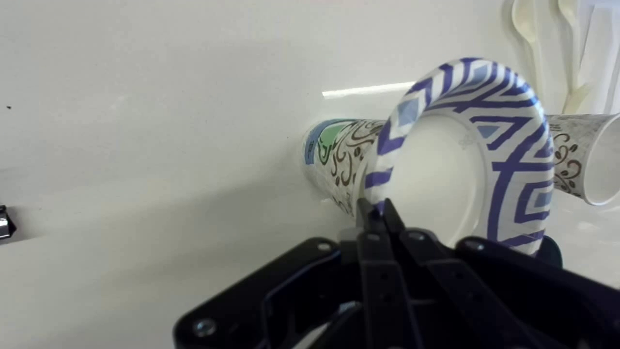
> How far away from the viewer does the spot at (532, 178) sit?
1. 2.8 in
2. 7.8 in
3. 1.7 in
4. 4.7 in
2.
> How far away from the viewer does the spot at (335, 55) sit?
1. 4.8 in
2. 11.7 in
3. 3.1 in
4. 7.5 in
2.
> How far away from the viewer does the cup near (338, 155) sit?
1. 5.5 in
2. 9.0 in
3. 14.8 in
2.
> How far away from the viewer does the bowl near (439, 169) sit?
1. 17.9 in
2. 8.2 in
2.
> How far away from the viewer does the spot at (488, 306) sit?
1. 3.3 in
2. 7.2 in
1.
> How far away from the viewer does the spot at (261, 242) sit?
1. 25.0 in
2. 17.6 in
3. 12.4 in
3.
